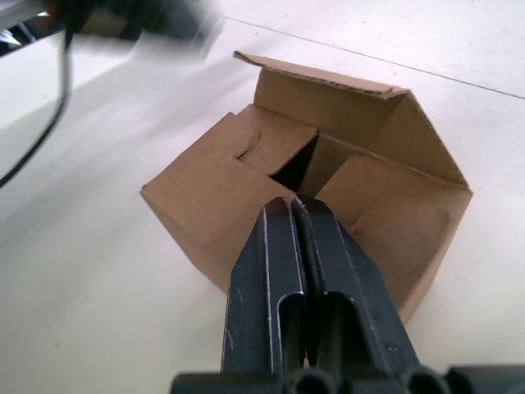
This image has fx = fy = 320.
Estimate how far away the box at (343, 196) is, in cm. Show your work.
True size ≈ 10.4 cm
Edges: (176, 159), (458, 222)
Size in pixels = √((458 − 176)² + (222 − 159)²) = 289 px
Depth = focal length × true size ÷ size in pixels = 320 × 10.4 ÷ 289 = 11.5 cm
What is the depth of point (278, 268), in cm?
6.3
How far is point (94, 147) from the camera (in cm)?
24.5
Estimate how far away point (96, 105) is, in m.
0.290
